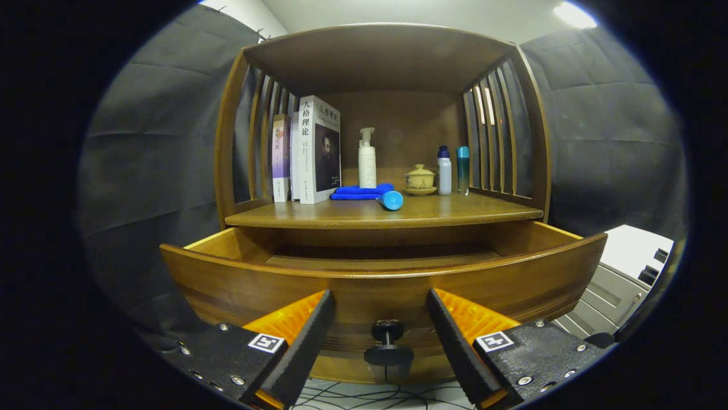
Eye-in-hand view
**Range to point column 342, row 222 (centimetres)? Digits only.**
28

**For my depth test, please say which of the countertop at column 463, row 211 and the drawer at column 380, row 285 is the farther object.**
countertop

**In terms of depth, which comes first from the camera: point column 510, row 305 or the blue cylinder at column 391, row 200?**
point column 510, row 305

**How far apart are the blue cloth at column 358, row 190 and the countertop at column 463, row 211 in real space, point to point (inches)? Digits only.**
10

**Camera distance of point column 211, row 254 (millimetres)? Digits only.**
236

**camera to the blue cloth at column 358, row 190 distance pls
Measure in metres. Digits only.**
0.47

